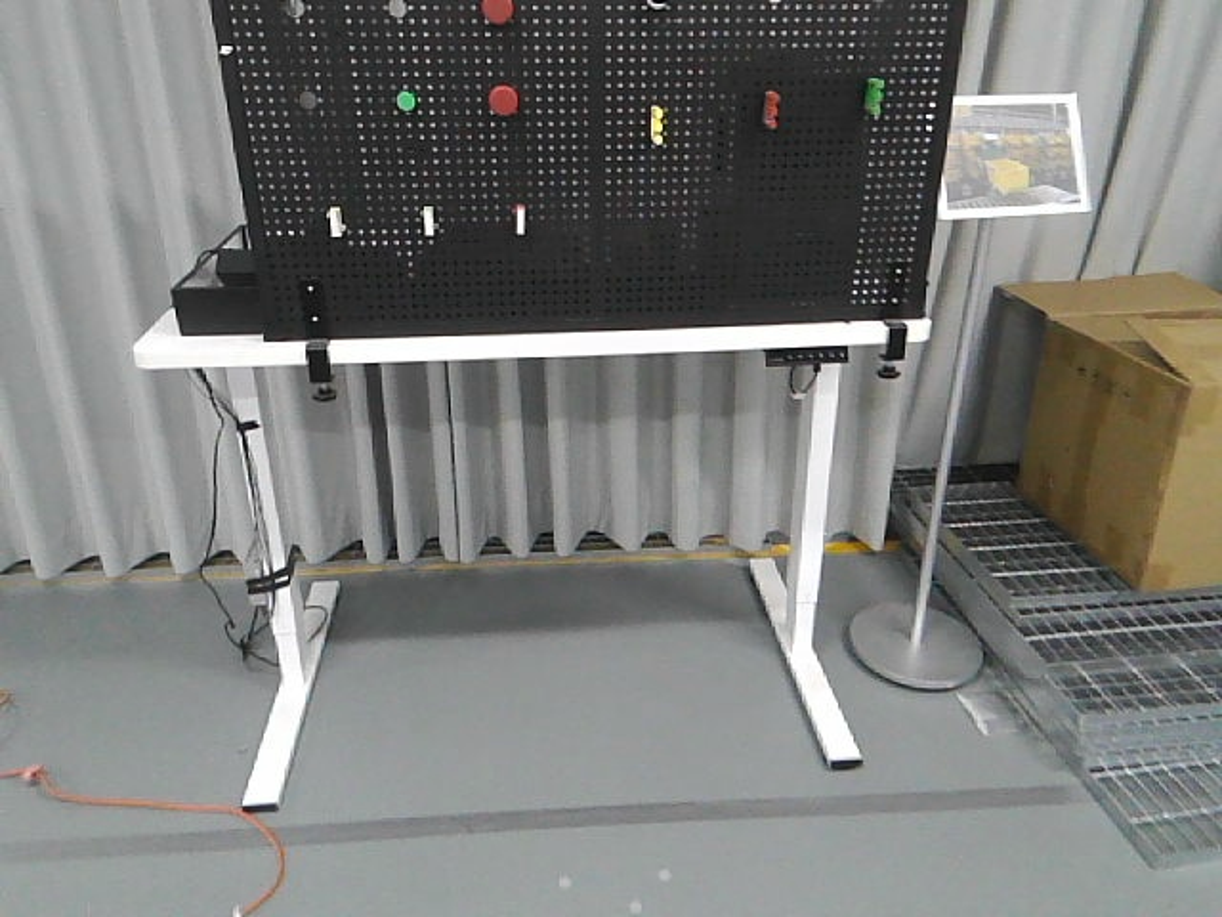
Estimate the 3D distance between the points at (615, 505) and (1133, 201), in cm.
142.0
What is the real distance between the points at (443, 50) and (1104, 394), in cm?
145.7
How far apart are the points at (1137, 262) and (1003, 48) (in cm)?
63.1
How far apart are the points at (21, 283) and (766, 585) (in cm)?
181.3
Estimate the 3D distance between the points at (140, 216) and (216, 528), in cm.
74.9
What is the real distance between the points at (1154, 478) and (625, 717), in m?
1.116
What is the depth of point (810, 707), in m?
1.882
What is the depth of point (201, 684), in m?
2.018
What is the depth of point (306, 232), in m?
1.322
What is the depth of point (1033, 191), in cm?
162.3
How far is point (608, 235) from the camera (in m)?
1.363
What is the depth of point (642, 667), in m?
1.995
